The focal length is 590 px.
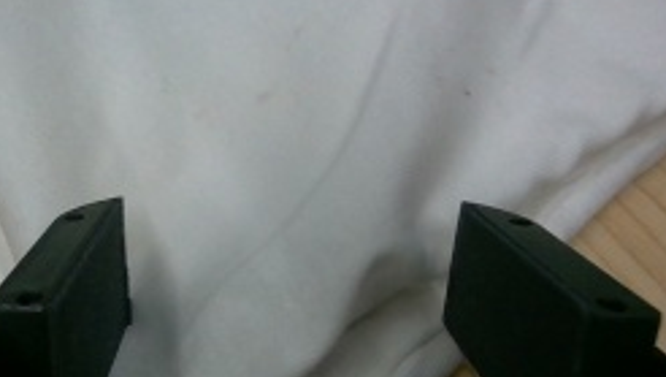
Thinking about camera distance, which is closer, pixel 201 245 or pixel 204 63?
pixel 201 245

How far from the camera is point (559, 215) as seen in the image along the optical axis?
116 millimetres

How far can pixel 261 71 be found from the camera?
120mm

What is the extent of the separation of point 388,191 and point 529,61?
0.054m

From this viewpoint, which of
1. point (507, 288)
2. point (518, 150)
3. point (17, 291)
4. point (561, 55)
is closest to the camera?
point (17, 291)

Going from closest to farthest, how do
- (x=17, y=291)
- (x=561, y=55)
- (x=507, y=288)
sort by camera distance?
(x=17, y=291) → (x=507, y=288) → (x=561, y=55)

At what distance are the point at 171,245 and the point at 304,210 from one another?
0.023 meters

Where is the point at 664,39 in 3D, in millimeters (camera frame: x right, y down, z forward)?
(73, -33, 145)

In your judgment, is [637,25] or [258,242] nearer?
[258,242]

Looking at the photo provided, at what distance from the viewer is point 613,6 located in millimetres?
152

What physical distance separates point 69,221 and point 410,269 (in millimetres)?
56

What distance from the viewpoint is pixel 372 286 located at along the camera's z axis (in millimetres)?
98

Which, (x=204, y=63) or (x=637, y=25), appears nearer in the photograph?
(x=204, y=63)

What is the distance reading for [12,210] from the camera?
0.095 meters

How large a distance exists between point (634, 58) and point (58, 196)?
124mm

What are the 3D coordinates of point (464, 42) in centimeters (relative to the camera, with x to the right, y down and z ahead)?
(2.7, -3.1, 13.3)

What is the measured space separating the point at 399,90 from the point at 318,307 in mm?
47

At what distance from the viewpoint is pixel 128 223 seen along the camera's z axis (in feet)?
0.322

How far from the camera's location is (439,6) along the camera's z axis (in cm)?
13.5

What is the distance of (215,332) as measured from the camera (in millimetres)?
88

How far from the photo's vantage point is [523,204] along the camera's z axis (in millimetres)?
114

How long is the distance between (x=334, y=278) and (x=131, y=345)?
1.33 inches

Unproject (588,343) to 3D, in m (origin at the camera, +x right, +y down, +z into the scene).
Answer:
(0.026, 0.016, 0.066)
